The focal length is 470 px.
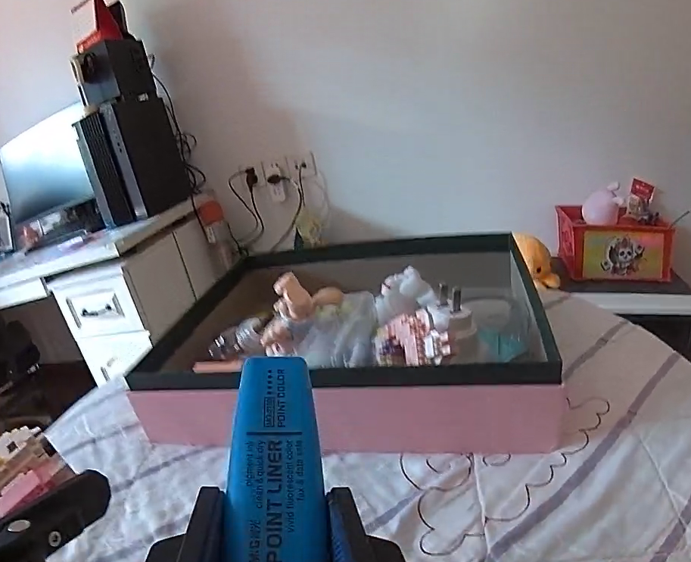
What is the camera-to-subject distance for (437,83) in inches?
50.51

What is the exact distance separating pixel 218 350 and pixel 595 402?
0.881 feet

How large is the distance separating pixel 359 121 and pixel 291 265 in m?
1.006

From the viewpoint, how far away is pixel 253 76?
4.506ft

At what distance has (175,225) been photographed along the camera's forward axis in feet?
4.444

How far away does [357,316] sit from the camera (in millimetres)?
300

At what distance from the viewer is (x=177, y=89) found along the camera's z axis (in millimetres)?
1426

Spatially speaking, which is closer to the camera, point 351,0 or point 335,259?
point 335,259

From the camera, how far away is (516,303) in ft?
1.334

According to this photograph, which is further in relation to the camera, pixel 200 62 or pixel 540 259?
pixel 200 62

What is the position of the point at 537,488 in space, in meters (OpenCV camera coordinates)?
(0.106, 0.102, 0.215)

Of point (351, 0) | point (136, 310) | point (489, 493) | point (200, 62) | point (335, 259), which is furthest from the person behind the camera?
point (200, 62)

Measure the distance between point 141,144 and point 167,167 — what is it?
0.131m

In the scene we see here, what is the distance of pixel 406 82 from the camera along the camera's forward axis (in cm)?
129.9

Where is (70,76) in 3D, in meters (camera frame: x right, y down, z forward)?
(-0.996, -0.865, 1.467)

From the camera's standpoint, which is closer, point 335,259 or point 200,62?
point 335,259

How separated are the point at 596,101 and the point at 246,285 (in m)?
1.252

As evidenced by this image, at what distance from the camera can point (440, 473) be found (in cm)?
23.8

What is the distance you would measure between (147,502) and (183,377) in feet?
0.273

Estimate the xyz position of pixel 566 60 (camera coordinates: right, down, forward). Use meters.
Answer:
(0.664, -0.683, 1.166)

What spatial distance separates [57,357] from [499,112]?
2.271 meters

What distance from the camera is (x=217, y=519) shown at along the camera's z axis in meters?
0.090

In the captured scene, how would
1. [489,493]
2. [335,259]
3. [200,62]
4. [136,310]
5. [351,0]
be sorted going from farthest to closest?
[200,62] > [351,0] > [136,310] > [335,259] > [489,493]
